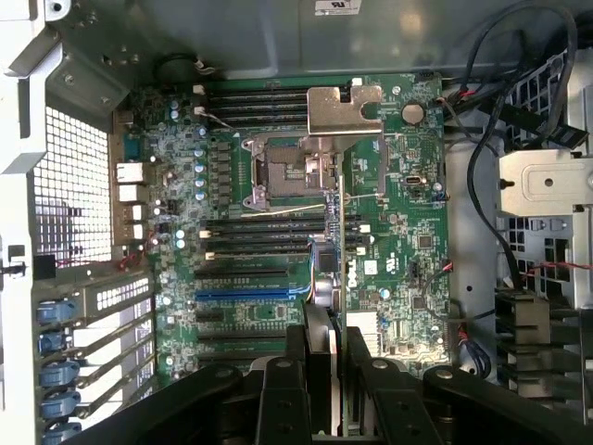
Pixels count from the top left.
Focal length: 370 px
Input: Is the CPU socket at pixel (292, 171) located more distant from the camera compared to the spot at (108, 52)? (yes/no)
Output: Yes
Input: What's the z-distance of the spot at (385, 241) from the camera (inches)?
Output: 13.6 inches
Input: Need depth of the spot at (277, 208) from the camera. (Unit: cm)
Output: 34.7 centimetres
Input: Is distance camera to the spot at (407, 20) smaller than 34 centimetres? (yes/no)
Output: Yes
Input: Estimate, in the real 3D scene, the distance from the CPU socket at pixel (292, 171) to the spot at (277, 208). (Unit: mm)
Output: 37 millimetres
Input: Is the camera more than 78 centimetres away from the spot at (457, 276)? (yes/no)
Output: No
